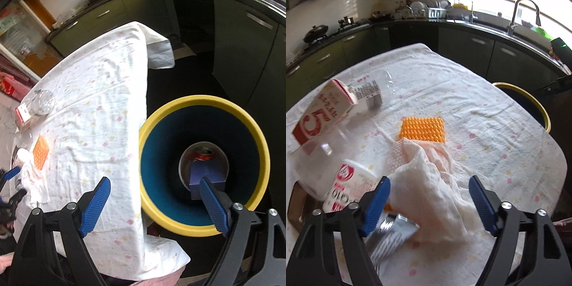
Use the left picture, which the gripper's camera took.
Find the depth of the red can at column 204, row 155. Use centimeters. 30 cm
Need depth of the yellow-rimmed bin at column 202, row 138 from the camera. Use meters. 0.31 m
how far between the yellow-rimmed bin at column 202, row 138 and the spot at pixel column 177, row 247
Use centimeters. 27 cm
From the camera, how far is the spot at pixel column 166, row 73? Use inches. 41 in
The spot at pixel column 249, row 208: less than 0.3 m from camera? yes
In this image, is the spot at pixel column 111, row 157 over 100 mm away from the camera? yes
